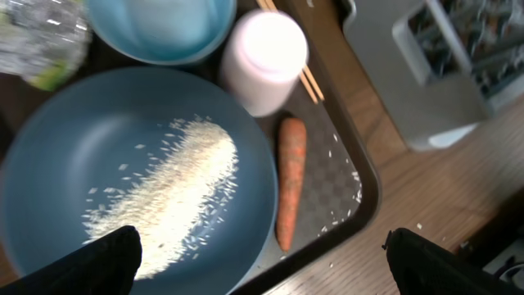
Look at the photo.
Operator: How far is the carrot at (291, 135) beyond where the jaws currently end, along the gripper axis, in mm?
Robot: Roughly 160 mm.
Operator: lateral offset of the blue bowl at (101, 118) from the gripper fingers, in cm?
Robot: About 14.3 cm to the left.
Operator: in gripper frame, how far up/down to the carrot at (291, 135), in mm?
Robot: It's 28 mm down in the gripper's frame.
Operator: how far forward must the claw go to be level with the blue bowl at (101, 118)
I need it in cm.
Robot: That'd be 15.0 cm.
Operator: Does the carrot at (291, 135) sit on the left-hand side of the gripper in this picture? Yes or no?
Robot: no
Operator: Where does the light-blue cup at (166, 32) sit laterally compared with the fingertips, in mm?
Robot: Probably 94 mm to the left.
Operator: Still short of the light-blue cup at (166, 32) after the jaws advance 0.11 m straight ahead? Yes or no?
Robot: yes
